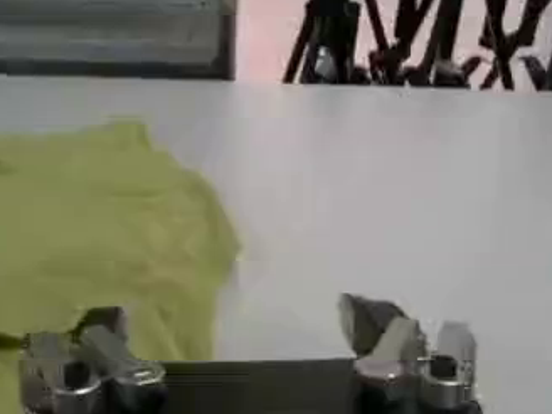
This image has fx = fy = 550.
closer one (pixel (165, 32), pixel (201, 241))	pixel (201, 241)
estimated depth of pixel (500, 58)	1318mm
depth order pixel (74, 243) vs pixel (418, 71) - farther	pixel (418, 71)
